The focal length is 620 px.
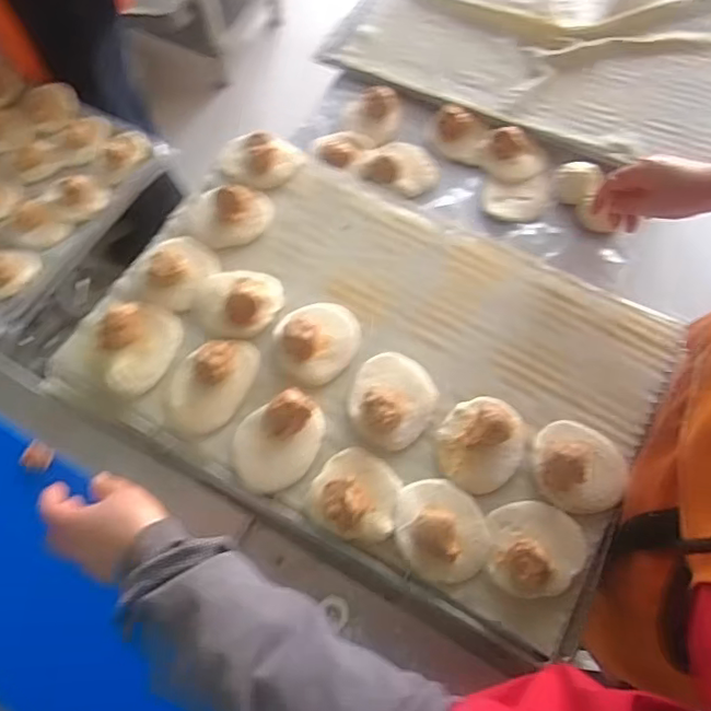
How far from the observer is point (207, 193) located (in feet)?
2.546

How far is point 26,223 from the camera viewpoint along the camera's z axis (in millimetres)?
971

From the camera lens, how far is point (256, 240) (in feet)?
2.471

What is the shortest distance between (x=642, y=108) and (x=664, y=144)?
73mm

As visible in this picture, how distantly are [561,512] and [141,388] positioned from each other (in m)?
0.456

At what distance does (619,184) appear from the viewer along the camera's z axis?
2.152ft

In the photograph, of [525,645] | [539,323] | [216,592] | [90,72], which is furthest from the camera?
[90,72]

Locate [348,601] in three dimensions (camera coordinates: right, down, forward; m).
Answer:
(-0.007, 0.237, 0.596)

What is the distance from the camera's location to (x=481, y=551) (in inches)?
23.36

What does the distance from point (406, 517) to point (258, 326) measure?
26.4cm

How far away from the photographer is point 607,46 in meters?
0.922

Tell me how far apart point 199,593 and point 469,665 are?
0.996 feet

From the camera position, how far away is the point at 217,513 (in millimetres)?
625

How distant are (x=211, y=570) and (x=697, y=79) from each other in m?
0.938

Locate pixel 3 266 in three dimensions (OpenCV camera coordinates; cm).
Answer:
(-52.3, -13.3, 91.9)

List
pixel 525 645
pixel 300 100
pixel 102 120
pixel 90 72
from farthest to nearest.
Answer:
1. pixel 300 100
2. pixel 90 72
3. pixel 102 120
4. pixel 525 645

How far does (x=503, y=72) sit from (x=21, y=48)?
80.5 centimetres

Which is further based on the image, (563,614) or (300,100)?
(300,100)

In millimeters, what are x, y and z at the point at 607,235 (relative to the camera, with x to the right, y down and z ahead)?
(329, -156, 806)

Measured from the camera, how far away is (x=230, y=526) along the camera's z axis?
0.621 metres

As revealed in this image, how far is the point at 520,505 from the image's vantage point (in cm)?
61.3

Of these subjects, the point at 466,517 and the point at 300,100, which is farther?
the point at 300,100

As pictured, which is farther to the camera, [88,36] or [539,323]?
[88,36]
